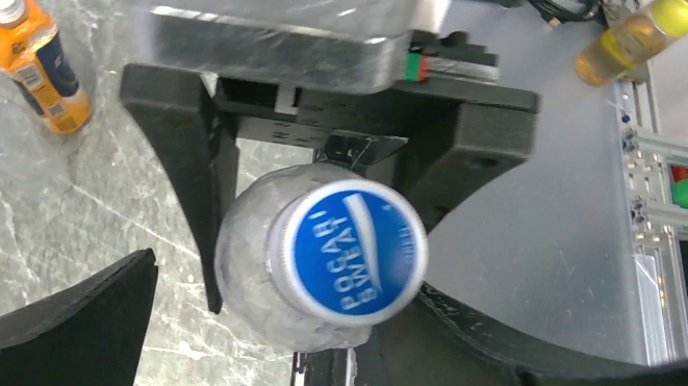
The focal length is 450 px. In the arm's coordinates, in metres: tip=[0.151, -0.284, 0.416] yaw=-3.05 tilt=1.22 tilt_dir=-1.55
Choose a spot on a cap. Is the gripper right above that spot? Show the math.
Cap: at (349, 235)
Where the gripper would land: (263, 262)
Gap right in the picture ≈ 0.008 m
Gap up in the picture ≈ -0.008 m, ignoring height (the point only appears above the landing spot because of the viewpoint)
Picture right, in the arm's axes = (cos(yaw), sin(yaw)) = (cos(-3.05), sin(-3.05)) = (-0.996, -0.091)
Picture up, in the arm's axes = (-sin(yaw), cos(yaw)) = (0.091, -0.996)
Move = gap right × picture right + gap up × picture up = 0.008 × (-0.996, -0.091) + (-0.008) × (0.091, -0.996) = (-0.009, 0.007) m
Target = tip + move = (0.151, -0.284) + (-0.009, 0.007) = (0.142, -0.277) m
Distance to move = √((-0.009)² + 0.007²) = 0.011 m
Lined up (within 0.02 m)? 0.011 < 0.02, so yes
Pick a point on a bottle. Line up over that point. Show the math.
Bottle: at (21, 32)
Where the gripper would land: (263, 262)
Gap right in the picture ≈ -0.188 m
Gap up in the picture ≈ 0.235 m
Picture right, in the arm's axes = (cos(yaw), sin(yaw)) = (cos(-3.05), sin(-3.05)) = (-0.996, -0.091)
Picture up, in the arm's axes = (-sin(yaw), cos(yaw)) = (0.091, -0.996)
Move = gap right × picture right + gap up × picture up = -0.188 × (-0.996, -0.091) + 0.235 × (0.091, -0.996) = (0.209, -0.217) m
Target = tip + move = (0.151, -0.284) + (0.209, -0.217) = (0.360, -0.501) m
Distance to move = √(0.209² + (-0.217)²) = 0.301 m
Lined up before the move (within 0.02 m)? 0.301 ≥ 0.02, so no
